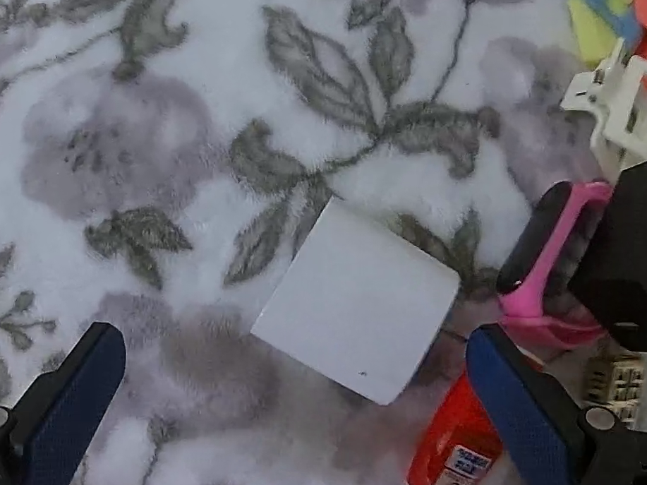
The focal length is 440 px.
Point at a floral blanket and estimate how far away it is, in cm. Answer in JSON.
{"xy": [88, 64], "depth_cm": 14.6}
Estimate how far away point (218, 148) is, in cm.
14.0
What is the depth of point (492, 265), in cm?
13.3
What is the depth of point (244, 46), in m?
0.147
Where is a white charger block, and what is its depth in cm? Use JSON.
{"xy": [358, 306], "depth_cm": 10.6}
